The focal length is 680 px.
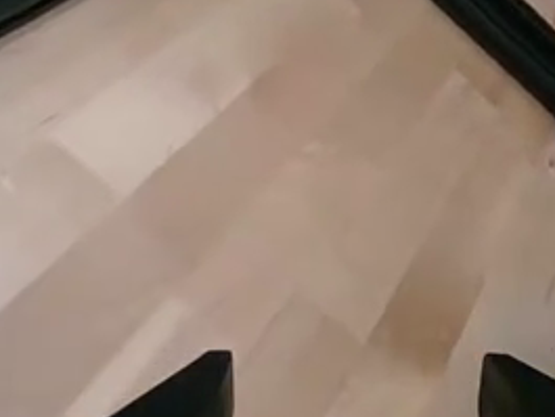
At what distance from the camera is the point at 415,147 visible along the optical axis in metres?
0.459

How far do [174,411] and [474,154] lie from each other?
1.444 ft

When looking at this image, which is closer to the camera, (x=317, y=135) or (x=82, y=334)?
(x=82, y=334)

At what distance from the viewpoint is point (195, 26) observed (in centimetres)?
41.5

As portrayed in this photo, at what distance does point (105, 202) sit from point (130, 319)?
0.060 meters

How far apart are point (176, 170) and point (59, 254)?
8.0 cm

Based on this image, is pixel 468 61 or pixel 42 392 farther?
pixel 468 61

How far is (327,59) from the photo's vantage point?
1.511 feet

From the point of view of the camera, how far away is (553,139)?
550 mm

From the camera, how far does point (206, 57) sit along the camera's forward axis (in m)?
0.406

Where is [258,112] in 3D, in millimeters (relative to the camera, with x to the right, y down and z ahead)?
(-11, -56, 404)

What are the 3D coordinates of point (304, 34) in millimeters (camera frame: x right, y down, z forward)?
(18, -115, 461)

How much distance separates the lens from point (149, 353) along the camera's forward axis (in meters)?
0.297

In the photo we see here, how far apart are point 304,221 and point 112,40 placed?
143mm

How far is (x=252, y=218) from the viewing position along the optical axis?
0.363m

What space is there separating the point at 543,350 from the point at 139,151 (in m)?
0.275

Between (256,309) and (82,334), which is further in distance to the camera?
(256,309)

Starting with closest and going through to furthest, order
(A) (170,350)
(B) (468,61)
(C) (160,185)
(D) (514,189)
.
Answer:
(A) (170,350)
(C) (160,185)
(D) (514,189)
(B) (468,61)

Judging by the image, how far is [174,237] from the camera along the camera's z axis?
33.3 cm

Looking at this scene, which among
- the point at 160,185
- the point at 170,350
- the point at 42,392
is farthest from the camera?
the point at 160,185

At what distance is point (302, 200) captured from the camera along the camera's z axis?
385 mm

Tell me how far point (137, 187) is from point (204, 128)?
60 mm

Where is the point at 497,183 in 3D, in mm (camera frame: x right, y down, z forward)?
(157, -17, 483)
